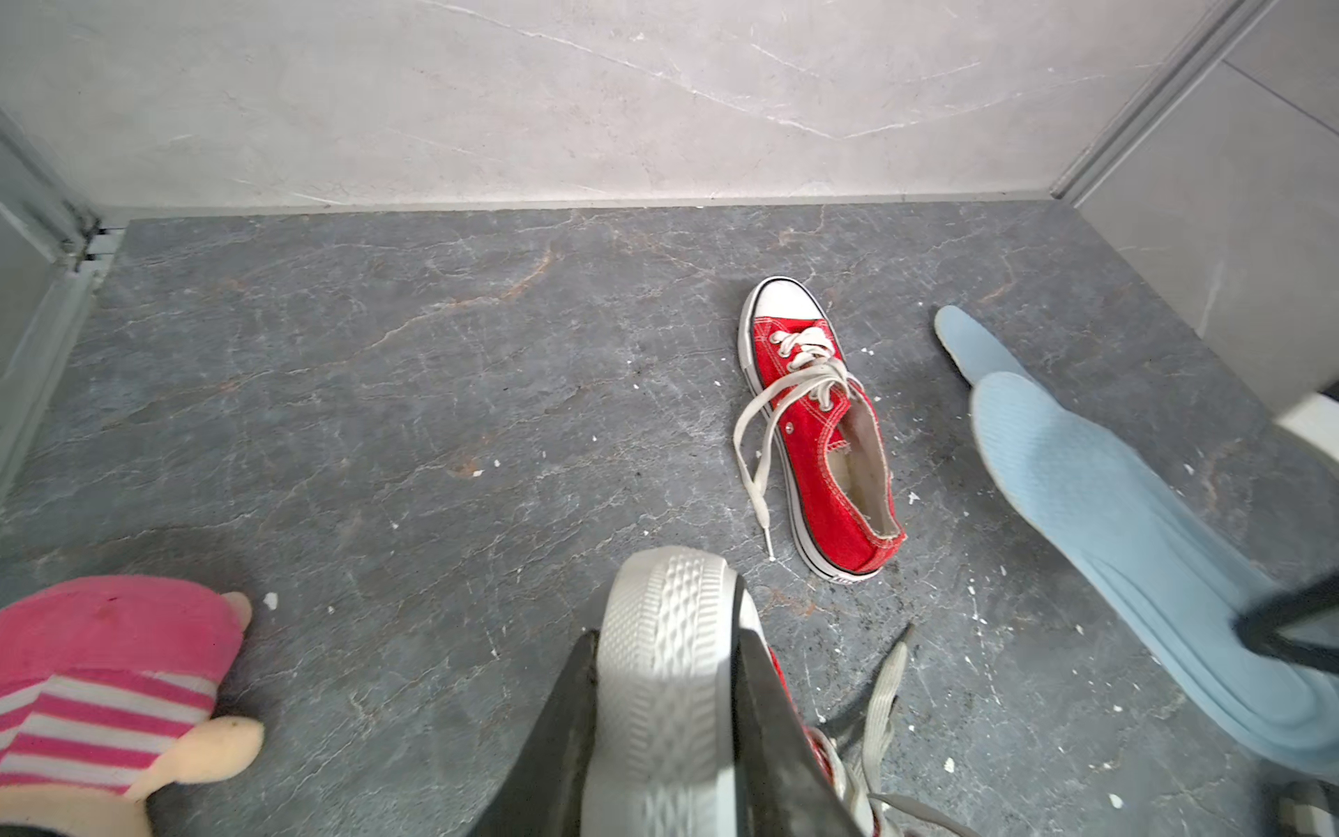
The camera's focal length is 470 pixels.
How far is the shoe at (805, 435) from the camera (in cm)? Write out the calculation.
Actual size: about 24.0 cm
Edges: (767, 279), (842, 582)
Apparent size = sqrt((842 - 767)^2 + (582 - 279)^2) = 312 px
Depth = focal length * actual size / apparent size = 470 * 24.0 / 312 = 36.2 cm
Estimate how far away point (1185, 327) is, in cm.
57.8
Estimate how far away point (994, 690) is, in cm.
32.0
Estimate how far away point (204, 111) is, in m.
0.374
